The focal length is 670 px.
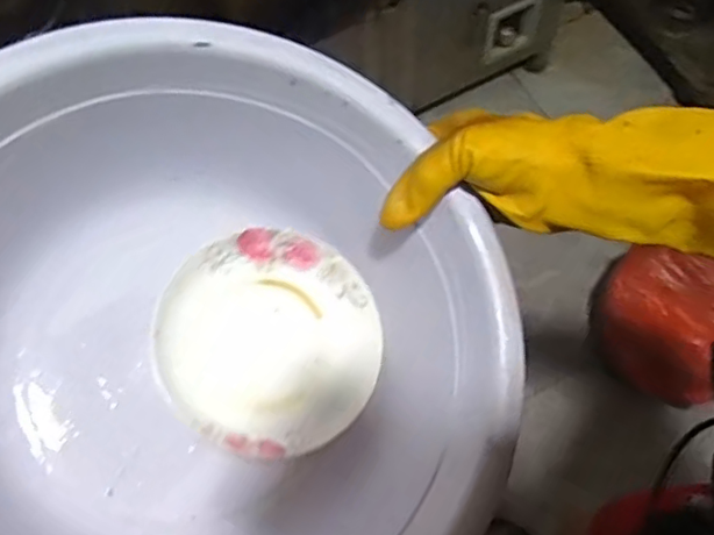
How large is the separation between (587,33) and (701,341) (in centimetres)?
101.6

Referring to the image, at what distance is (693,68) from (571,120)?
166.0 cm

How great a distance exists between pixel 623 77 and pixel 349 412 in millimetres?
1774

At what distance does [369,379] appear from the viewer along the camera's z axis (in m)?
0.560

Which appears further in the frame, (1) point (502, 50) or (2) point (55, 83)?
(1) point (502, 50)

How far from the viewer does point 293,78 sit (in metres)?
0.453

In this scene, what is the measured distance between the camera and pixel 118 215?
0.532 m

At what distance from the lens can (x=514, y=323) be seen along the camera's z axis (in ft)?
1.450

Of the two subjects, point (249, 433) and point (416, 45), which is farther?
point (416, 45)

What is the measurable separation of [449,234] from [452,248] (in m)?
0.010

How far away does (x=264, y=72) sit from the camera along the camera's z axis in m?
0.450

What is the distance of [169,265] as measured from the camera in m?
0.567

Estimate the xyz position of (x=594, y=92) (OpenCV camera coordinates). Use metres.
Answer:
(0.690, -0.508, 1.933)

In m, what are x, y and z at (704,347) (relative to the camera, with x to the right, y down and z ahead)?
(0.660, 0.152, 1.268)

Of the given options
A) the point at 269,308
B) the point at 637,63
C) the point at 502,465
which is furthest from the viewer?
the point at 637,63

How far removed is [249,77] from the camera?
454 mm

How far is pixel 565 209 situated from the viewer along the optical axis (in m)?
0.428

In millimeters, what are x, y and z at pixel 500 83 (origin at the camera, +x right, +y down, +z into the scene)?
(400, -514, 1857)

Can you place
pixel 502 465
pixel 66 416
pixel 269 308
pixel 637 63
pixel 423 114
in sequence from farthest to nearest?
pixel 637 63 → pixel 423 114 → pixel 269 308 → pixel 66 416 → pixel 502 465

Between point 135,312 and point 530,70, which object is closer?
point 135,312

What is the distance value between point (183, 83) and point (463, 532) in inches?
13.42

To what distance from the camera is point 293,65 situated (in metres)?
0.449

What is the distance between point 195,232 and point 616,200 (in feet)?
1.102
